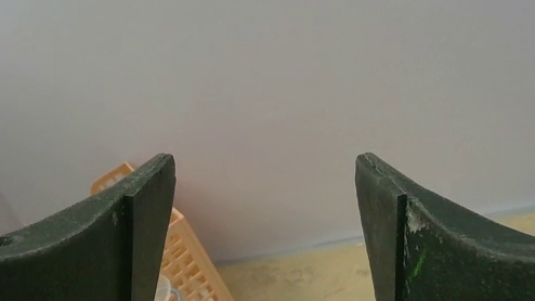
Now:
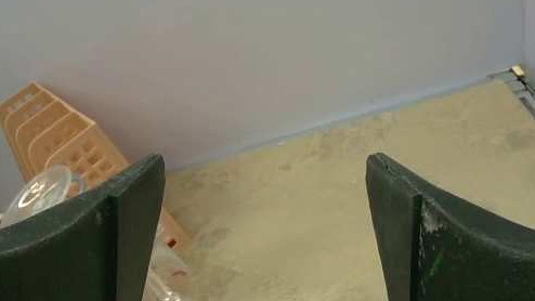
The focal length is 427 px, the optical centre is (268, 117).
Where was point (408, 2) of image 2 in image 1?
[502, 112]
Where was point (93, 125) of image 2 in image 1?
[181, 218]
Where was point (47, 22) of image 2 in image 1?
[145, 110]
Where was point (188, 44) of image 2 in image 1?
[274, 139]
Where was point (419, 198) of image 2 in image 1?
on the gripper
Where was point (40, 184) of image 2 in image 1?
hidden
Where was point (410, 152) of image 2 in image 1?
hidden
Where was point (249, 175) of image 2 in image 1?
[324, 276]
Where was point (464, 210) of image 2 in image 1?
on the gripper
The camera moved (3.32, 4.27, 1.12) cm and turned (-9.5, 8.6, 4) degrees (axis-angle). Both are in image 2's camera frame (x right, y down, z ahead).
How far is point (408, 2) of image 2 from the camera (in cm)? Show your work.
Same point in image 1: (502, 112)
Lens distortion: small
Corrected for the turn = (502, 112) rotated by (9.5, -8.6, -4) degrees = (425, 30)
Parallax in y = 30 - 2 = 28 px
Pixels from centre = 30 - 117 = -87 px
Depth = (focal length × move down - pixels from centre × move ahead) / parallax = (427 × 4.27 - (-87) × 1.12) / 28 = (1823.29 - (-97.44)) / 28 = 1920.73 / 28 = 68.6 cm
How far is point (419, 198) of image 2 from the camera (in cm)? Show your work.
Same point in image 1: it moves with the camera, so can't triangulate
Estimated depth ≈ 10.1 cm
